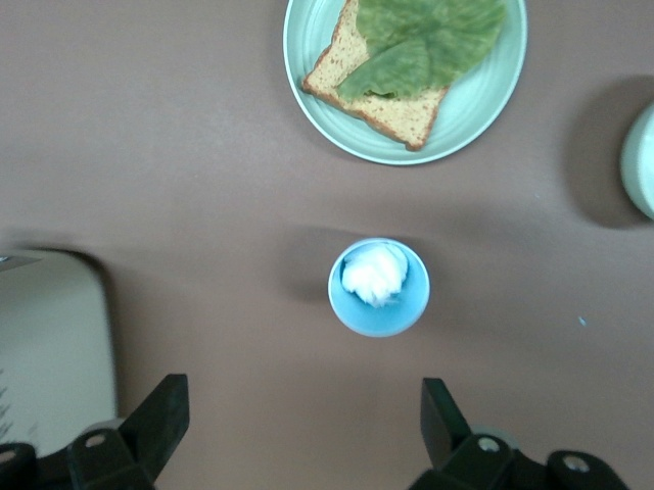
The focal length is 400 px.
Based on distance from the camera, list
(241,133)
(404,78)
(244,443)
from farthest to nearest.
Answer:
1. (244,443)
2. (241,133)
3. (404,78)

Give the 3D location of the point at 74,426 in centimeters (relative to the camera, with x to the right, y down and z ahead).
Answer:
(-22.1, 15.2, 33.8)

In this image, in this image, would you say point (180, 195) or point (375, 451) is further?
point (375, 451)

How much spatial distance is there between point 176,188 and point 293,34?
0.576ft

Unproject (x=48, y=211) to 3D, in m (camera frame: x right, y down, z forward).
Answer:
(-0.277, -0.037, 0.385)

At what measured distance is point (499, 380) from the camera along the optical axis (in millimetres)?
401

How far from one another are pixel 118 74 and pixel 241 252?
0.652 feet

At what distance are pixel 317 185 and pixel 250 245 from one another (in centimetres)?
8.7

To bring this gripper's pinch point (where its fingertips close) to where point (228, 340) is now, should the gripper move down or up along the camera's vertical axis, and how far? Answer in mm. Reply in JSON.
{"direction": "down", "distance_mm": 31}

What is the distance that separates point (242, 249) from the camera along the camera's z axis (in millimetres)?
386

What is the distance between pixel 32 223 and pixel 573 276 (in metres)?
0.532

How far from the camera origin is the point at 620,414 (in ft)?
1.320

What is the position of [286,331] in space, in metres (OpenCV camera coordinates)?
(-0.044, 0.083, 0.399)

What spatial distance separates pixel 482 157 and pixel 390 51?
0.129 m

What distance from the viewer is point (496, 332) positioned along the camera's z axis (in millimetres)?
392

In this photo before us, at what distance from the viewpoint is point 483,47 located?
313 millimetres

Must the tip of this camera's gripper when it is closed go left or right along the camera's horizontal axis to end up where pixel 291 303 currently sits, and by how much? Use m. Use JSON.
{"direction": "left", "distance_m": 0.028}

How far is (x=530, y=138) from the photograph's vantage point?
1.176 ft

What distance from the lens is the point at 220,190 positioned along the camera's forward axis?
1.236 ft

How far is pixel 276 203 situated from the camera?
377mm

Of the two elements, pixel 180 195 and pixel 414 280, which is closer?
pixel 414 280

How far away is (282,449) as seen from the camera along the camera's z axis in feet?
1.388

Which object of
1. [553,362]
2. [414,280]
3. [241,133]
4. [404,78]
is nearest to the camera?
[404,78]

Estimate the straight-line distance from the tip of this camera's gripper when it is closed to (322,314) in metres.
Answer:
0.231

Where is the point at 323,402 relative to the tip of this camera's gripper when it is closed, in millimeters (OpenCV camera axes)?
(3, 98, 248)

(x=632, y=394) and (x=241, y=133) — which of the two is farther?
(x=632, y=394)

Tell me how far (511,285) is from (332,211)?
0.616 feet
